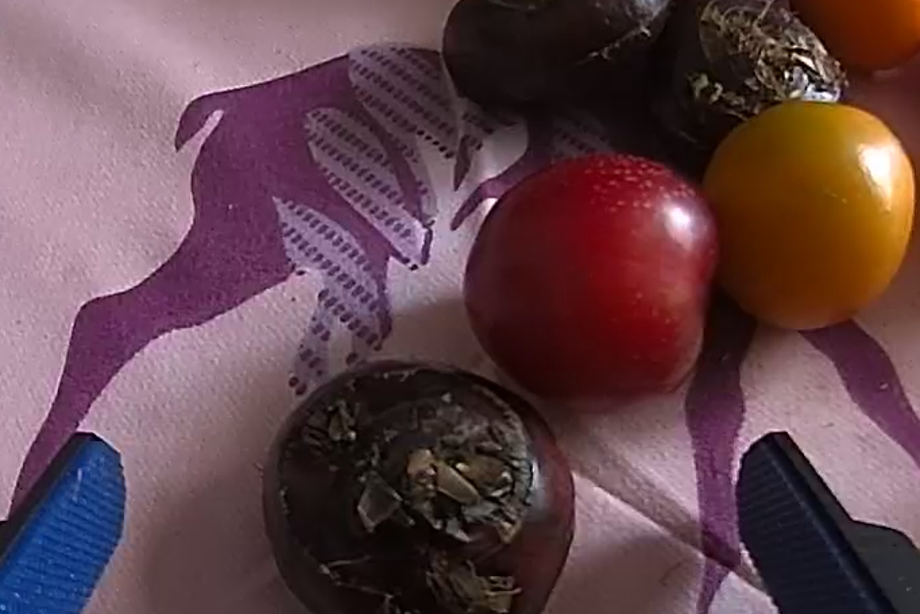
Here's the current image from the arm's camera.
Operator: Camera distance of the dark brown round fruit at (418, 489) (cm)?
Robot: 9.9 centimeters
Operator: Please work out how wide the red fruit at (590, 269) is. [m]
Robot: 0.036 meters
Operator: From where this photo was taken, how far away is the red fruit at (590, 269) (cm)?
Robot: 11.0 centimeters
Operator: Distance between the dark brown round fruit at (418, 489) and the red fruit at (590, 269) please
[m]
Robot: 0.037 meters
